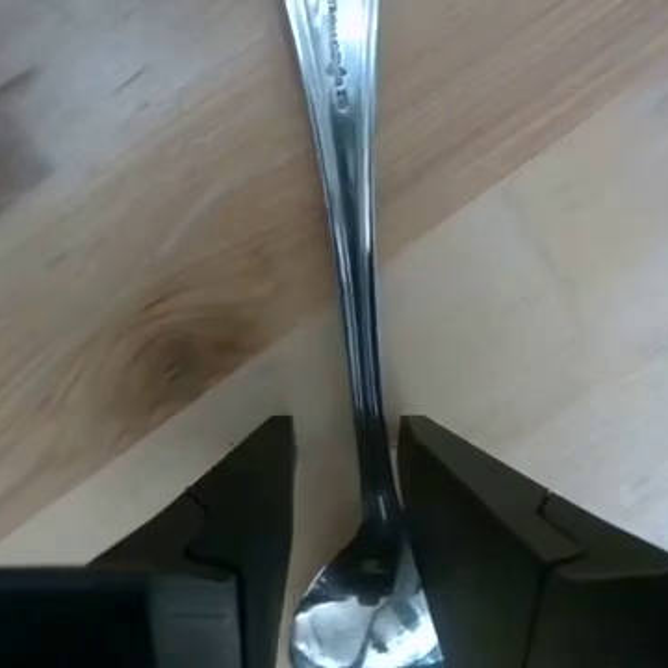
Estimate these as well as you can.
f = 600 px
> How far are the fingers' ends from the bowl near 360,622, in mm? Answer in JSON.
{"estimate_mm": 35}
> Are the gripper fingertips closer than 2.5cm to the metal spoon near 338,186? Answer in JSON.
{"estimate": false}
